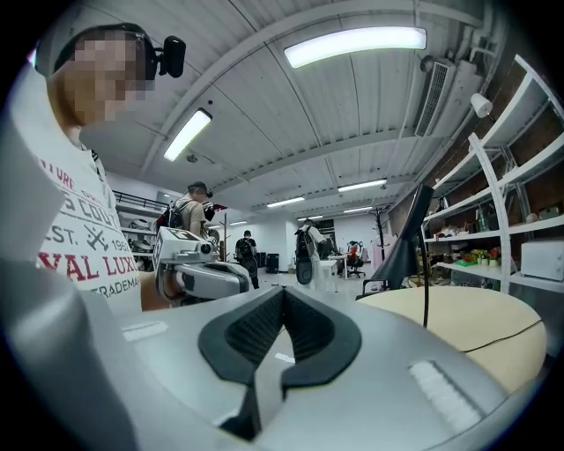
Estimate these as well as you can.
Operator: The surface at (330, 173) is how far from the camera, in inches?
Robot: Roughly 123.9 inches from the viewpoint.
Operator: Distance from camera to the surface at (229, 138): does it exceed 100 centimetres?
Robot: Yep.
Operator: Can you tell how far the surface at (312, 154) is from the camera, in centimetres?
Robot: Estimated at 223.5 centimetres.
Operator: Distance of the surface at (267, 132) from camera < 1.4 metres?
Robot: Nope.
